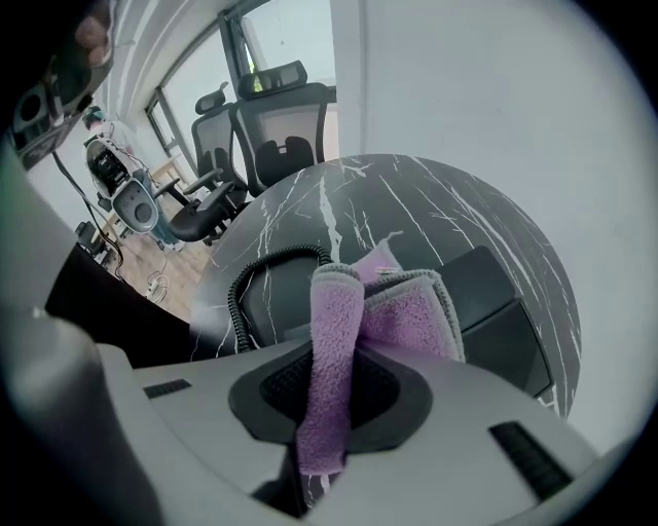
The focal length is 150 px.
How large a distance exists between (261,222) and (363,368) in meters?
0.28

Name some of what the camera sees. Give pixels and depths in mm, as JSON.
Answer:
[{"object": "folded purple cloth", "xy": [344, 330], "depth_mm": 89}]

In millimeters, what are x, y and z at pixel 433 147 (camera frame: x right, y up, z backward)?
(410, 469, -487)

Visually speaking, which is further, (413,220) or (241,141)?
(241,141)

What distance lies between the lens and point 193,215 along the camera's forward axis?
30.72 inches

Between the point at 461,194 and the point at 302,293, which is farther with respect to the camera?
the point at 461,194

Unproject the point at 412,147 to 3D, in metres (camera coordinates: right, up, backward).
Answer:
(0.337, 0.485, -0.530)

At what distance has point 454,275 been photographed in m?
0.10

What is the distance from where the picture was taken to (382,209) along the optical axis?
0.882ft

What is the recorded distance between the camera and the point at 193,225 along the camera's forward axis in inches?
27.06

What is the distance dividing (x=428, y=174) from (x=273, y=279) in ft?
1.46

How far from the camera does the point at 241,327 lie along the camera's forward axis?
0.510ft

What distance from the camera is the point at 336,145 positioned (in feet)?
2.17

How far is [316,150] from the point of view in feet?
2.28

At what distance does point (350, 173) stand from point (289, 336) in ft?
1.23

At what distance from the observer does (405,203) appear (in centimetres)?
27.5

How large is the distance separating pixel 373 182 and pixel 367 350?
343 millimetres

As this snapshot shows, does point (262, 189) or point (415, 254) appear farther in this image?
point (262, 189)
